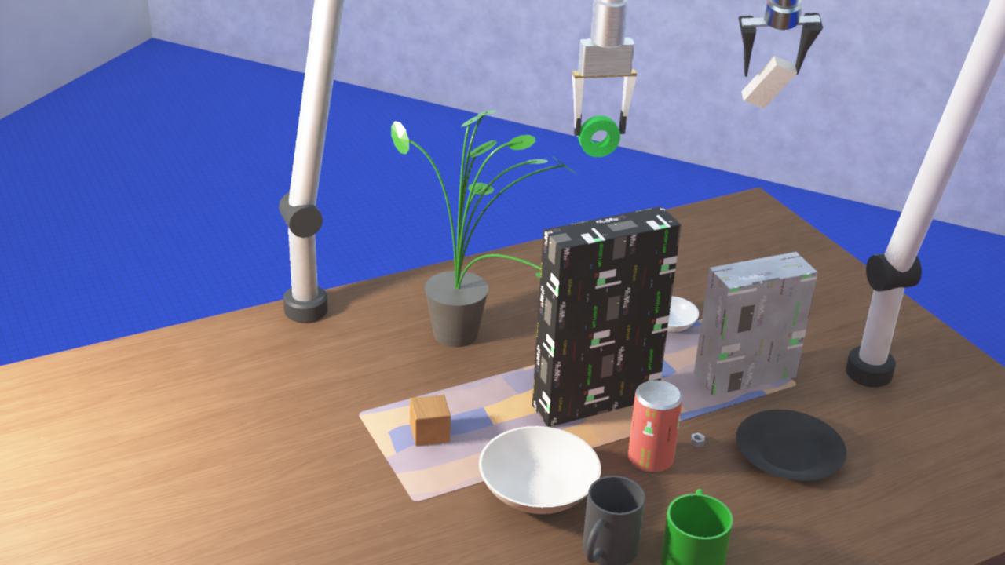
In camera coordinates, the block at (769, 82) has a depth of 2.24 m.
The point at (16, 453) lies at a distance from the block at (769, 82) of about 1.36 m.
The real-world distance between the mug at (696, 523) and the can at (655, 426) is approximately 0.15 m.
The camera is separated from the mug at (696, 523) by 1.71 m.
